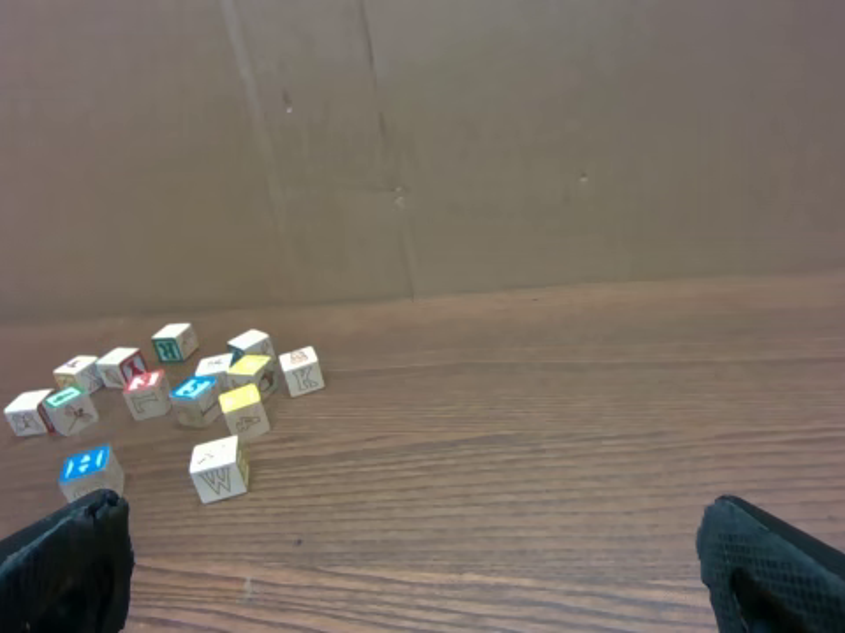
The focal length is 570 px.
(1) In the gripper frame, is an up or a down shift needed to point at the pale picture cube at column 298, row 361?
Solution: down
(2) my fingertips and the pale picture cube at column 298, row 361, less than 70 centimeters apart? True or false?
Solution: true
